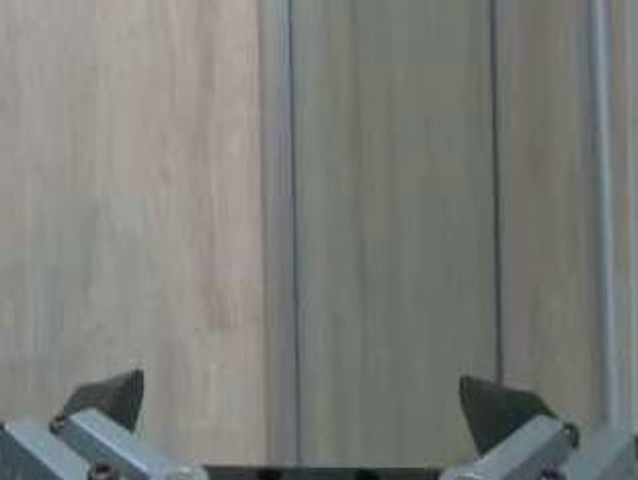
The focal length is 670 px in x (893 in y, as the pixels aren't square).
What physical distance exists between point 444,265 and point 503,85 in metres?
0.151

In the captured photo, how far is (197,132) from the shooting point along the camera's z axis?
884 mm

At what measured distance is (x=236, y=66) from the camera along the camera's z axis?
0.911 m

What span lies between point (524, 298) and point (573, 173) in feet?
0.313

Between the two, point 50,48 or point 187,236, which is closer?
point 50,48

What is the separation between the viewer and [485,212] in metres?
0.655

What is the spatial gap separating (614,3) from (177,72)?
3.107ft

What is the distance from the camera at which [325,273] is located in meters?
0.874

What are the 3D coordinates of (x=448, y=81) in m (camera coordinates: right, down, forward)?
(0.128, -0.122, 0.686)

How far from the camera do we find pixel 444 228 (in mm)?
699

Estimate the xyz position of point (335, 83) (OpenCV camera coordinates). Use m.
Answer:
(0.018, -0.150, 0.850)

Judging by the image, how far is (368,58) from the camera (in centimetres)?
78.8

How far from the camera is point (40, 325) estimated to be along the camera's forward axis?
78.4 cm

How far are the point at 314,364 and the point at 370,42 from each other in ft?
1.060

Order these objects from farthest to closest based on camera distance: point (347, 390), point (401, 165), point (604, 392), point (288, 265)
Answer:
point (288, 265) > point (347, 390) > point (401, 165) > point (604, 392)

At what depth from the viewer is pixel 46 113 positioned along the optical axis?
0.777 metres

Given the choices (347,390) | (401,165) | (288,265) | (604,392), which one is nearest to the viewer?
(604,392)

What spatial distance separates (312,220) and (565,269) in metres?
0.368

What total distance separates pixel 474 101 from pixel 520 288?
0.139m

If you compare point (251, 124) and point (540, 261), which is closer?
point (540, 261)

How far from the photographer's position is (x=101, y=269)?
2.696 feet

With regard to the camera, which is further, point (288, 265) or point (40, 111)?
point (288, 265)

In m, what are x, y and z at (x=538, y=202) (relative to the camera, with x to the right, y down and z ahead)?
(0.195, -0.027, 0.622)
